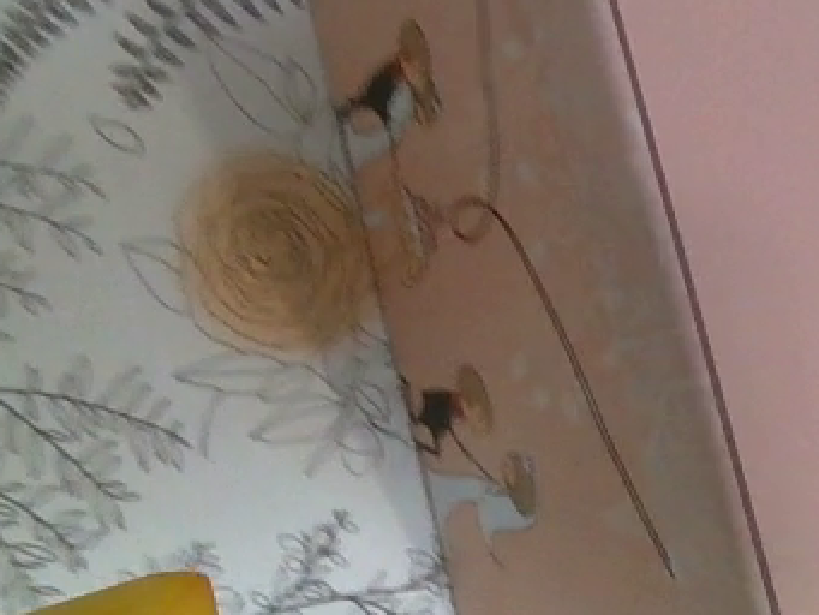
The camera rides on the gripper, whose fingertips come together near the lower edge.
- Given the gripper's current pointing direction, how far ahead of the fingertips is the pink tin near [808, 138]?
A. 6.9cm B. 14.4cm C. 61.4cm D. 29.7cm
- A
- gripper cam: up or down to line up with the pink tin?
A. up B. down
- A
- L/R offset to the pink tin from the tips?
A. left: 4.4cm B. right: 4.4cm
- B
